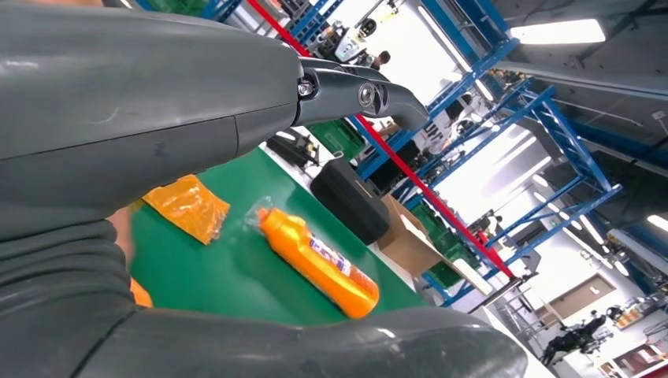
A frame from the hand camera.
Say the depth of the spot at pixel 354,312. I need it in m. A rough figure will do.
0.64 metres
